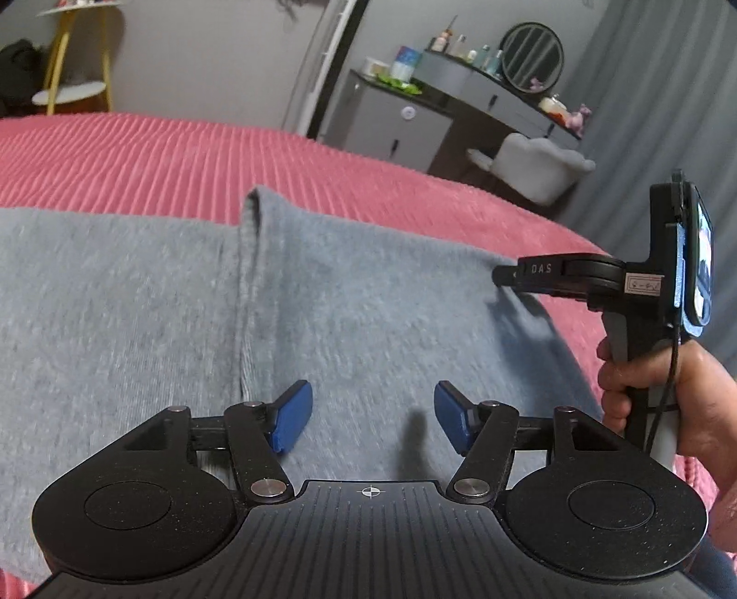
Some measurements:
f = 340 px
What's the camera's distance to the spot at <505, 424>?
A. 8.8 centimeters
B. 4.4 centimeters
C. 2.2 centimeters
A
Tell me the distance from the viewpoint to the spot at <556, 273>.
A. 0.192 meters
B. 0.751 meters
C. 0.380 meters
A
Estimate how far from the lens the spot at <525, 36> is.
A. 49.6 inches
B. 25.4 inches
A
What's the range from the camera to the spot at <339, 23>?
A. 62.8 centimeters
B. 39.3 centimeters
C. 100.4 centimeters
C
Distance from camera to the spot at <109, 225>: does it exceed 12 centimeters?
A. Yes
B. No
A
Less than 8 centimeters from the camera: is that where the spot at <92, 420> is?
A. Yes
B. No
B
